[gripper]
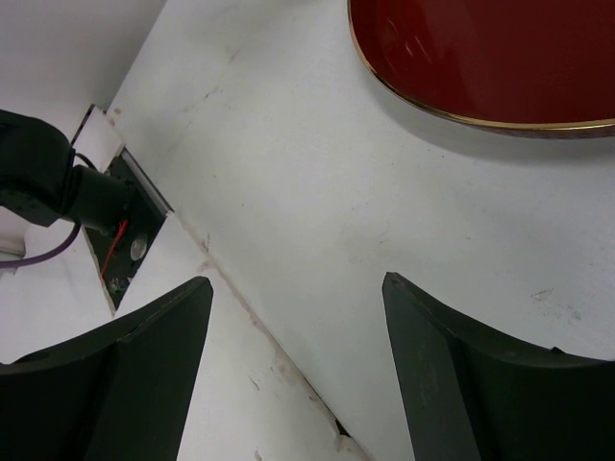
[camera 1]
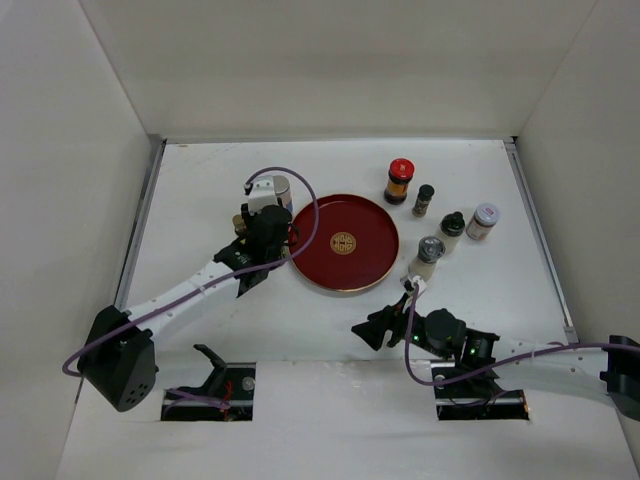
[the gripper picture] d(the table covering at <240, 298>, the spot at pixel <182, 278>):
8 cm
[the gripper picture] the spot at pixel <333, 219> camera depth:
25 cm
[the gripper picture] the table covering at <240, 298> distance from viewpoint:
28 cm
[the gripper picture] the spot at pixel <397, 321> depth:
13 cm
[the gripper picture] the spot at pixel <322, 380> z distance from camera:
22 cm
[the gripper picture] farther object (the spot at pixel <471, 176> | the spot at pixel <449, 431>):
the spot at pixel <471, 176>
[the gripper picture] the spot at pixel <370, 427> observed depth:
20 cm
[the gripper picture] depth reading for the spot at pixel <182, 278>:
33 cm
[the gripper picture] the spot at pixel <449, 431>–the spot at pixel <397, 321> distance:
5 cm
